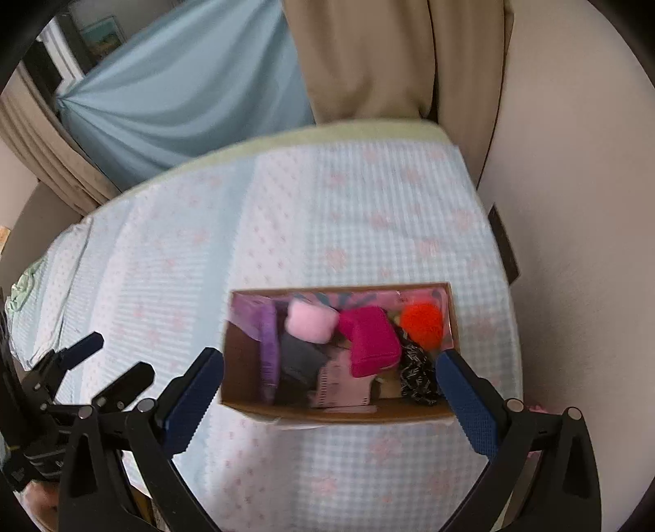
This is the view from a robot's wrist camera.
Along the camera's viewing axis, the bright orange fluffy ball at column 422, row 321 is 32 cm out.
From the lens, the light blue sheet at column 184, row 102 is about 70 cm away.
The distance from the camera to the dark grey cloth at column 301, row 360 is 32 cm.
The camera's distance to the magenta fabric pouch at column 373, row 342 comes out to 29 cm.
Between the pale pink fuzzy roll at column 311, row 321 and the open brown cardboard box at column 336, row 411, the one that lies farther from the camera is the pale pink fuzzy roll.
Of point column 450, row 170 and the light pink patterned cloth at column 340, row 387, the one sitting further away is point column 450, row 170.
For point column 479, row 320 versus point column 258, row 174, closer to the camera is point column 479, row 320.
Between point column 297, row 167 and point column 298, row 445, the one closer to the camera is point column 298, row 445.
